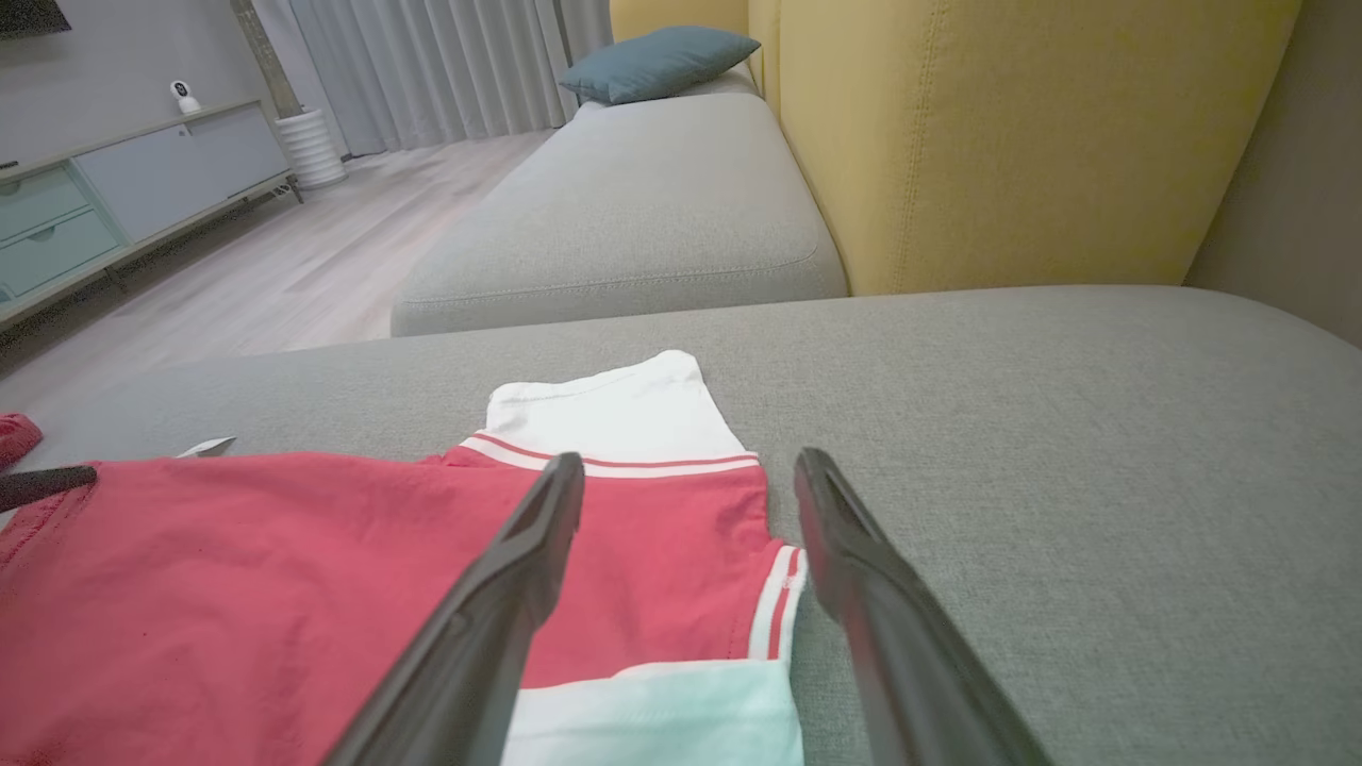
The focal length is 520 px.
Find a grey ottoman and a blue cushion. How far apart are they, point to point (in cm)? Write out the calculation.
Grey ottoman: at (629, 222), depth ≈ 64.8 cm
Blue cushion: at (660, 59), depth ≈ 145.2 cm
Difference in the image plane ≈ 77.8 cm
Depth difference = 145.2 - 64.8 = 80.4 cm
Straight-line distance = √(difference in the image plane² + depth difference²) = √(77.8² + 80.4²) = 111.9 cm
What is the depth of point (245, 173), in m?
2.37
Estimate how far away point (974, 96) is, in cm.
40.8
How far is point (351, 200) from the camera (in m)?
2.57
